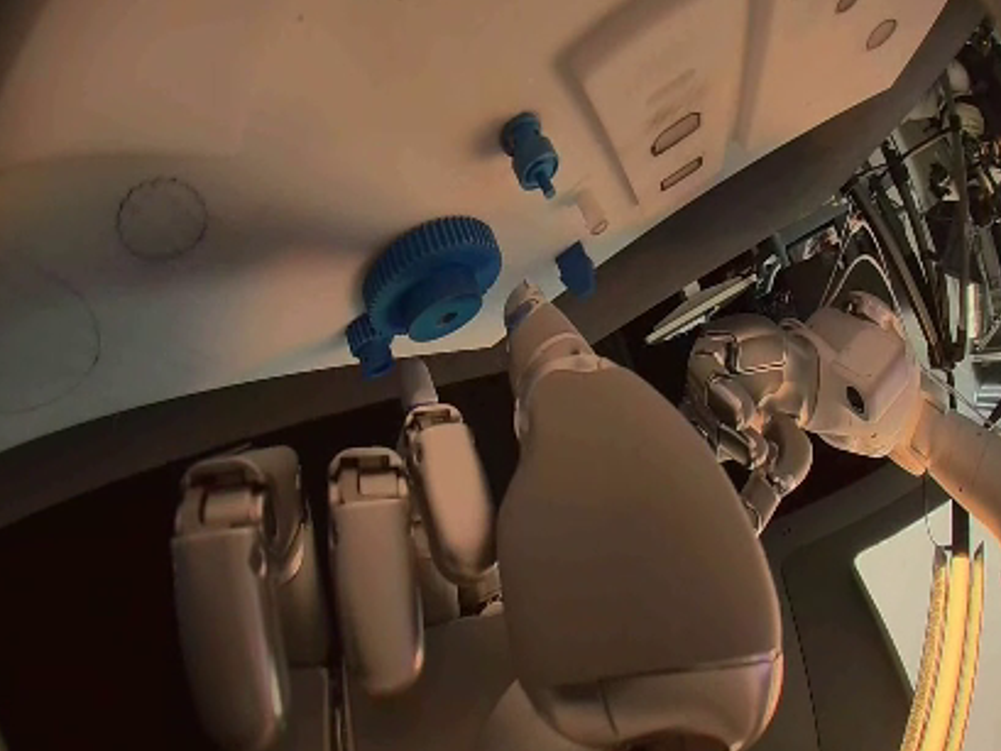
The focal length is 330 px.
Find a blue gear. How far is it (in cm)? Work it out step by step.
Position in the image: (434, 275)
Endpoints: (369, 312), (498, 248)
Span in the image = √((498 - 369)² + (312 - 248)²) = 144 px
Actual span ≈ 5.6 cm
Distance from the camera = focal length × actual span / span in the image = 330 × 5.6 / 144 = 12.8 cm
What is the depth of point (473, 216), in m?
0.12
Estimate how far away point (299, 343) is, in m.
0.13
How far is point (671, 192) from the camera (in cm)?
15.0
